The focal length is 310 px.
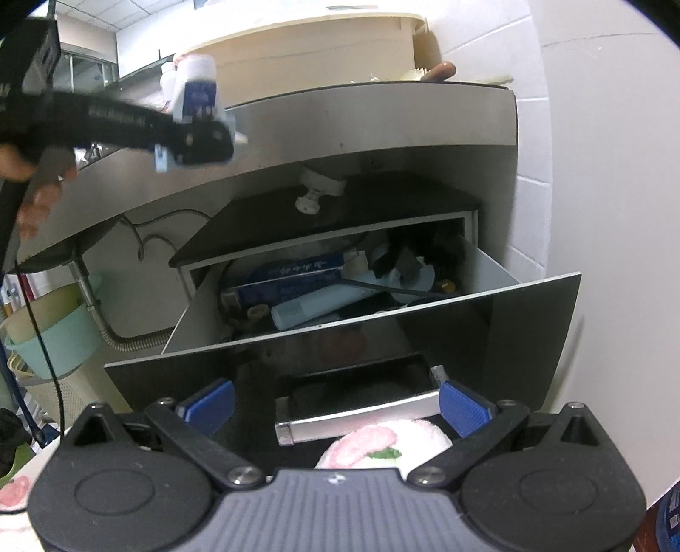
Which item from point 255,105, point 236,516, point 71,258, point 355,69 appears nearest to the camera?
point 236,516

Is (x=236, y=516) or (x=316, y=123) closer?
(x=236, y=516)

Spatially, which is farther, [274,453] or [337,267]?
[337,267]

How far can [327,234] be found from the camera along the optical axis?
1.386ft

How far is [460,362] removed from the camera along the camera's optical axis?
0.261m

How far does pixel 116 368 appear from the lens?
22.2cm

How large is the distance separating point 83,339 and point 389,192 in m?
0.803

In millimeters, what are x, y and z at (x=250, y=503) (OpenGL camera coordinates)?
(-16, -36, -49)

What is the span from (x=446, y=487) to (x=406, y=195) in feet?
1.666

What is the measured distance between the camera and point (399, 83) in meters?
0.265

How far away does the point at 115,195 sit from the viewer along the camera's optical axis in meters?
0.280

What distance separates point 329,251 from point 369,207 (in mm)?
96

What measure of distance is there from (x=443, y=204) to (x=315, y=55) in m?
0.329

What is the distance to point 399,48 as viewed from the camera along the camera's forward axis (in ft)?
1.323

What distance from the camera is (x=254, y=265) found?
0.526 metres

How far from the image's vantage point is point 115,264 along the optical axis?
2.560ft

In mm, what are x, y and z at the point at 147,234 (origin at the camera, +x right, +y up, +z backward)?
(-536, 210, -764)

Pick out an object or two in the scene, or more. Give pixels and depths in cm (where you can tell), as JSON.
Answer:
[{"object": "blue box", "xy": [289, 276], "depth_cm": 50.0}, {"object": "teal basin", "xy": [55, 339]}, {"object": "tube", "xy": [198, 91]}, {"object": "light blue cylinder", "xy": [314, 303], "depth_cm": 47.5}, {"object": "open drawer", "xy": [425, 306], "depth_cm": 22.8}, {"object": "corrugated hose", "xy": [127, 339], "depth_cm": 66.9}]
